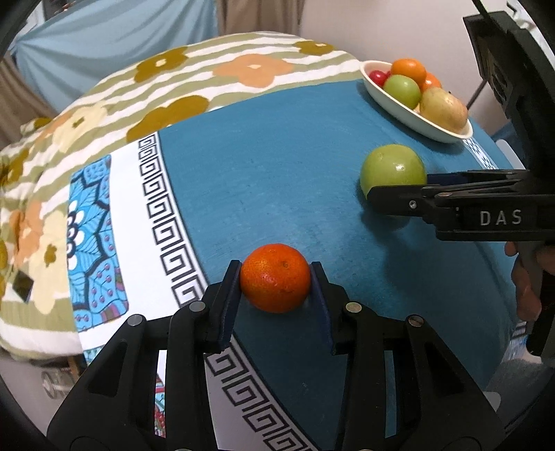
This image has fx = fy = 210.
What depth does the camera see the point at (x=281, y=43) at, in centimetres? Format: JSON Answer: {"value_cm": 79.9}
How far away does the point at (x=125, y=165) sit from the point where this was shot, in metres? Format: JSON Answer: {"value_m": 0.178}
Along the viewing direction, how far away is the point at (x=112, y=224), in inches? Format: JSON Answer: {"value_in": 5.7}
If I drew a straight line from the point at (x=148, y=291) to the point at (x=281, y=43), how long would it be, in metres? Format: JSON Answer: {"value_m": 1.112}
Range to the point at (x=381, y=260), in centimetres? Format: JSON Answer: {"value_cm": 14.3}
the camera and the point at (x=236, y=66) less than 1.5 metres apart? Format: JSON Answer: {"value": true}
